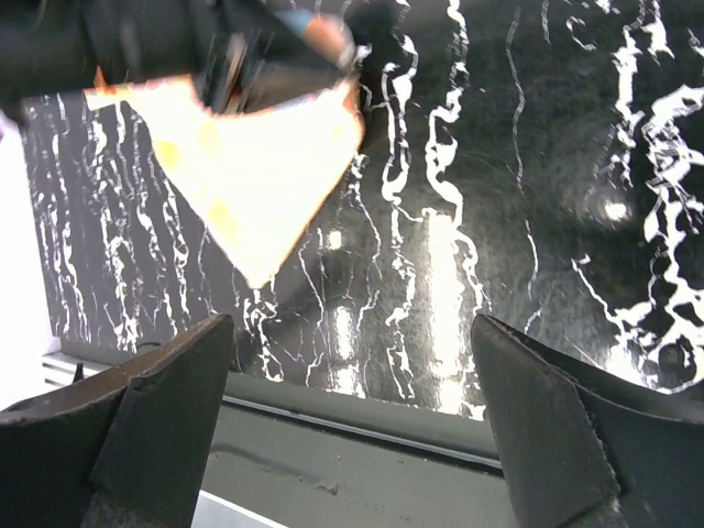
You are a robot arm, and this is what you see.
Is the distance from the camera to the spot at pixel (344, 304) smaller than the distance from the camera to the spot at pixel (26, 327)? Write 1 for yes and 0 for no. 1
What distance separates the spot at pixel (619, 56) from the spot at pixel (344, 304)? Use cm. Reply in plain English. About 26.1 cm.
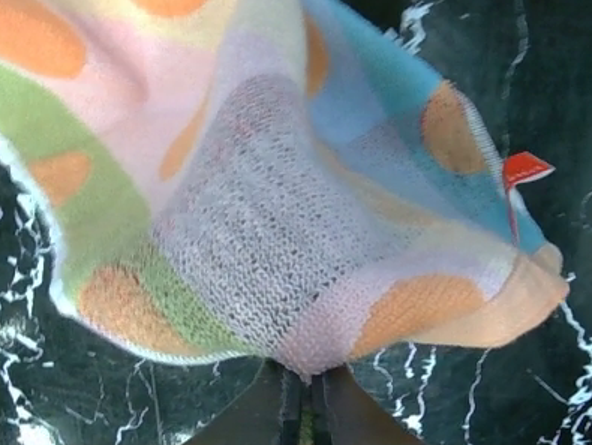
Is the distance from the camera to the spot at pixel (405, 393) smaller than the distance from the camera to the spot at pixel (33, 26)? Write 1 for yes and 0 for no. 0
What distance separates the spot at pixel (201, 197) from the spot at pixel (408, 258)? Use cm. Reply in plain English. About 4.9 cm.
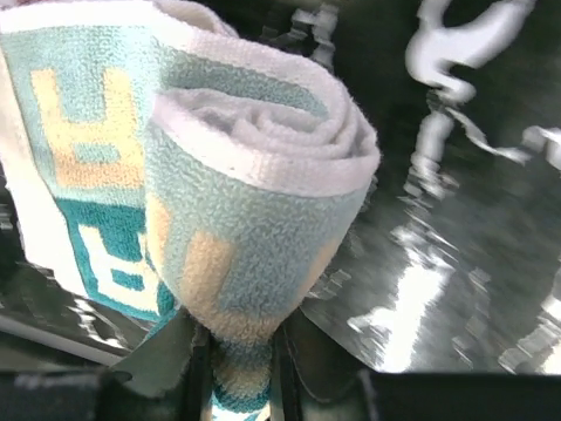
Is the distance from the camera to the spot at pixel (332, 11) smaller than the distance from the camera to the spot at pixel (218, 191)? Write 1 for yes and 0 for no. 0
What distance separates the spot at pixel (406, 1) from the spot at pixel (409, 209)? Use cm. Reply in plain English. About 6.1 cm.
